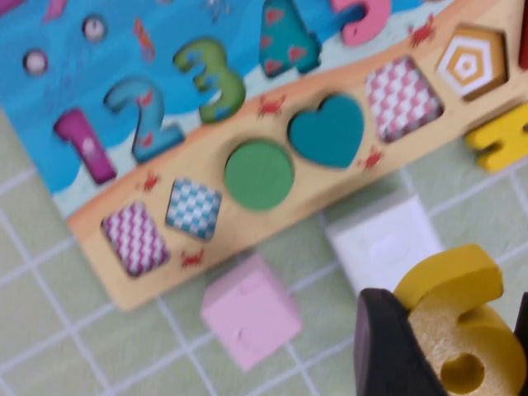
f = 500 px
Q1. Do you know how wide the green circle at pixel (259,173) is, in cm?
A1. 3.5 cm

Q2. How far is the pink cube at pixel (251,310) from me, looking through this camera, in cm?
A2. 23.3 cm

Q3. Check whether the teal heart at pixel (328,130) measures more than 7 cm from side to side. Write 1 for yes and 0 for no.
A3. 0

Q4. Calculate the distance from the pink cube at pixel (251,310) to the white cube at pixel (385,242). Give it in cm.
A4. 7.1 cm

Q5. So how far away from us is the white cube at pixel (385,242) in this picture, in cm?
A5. 23.8 cm

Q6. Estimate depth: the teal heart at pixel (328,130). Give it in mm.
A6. 247 mm

